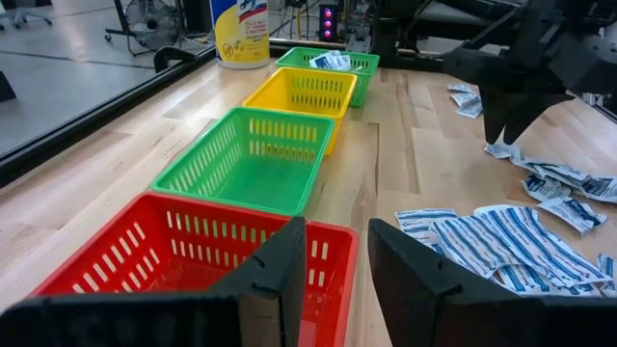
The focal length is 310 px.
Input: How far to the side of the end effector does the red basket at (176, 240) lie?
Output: 0.118 meters to the left.
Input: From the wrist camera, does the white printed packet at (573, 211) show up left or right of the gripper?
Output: Right.
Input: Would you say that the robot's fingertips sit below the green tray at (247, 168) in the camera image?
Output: Yes.
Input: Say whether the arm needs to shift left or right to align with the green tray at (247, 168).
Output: Left.
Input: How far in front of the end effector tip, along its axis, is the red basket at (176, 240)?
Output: 0.119 meters.
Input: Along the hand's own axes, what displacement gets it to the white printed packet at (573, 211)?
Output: 0.254 meters to the right, 0.084 meters down, 0.186 meters forward.
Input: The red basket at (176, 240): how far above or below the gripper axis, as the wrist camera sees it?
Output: 0.077 meters down.
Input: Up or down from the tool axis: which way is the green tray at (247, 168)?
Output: Down.
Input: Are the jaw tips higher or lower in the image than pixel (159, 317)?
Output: Higher.
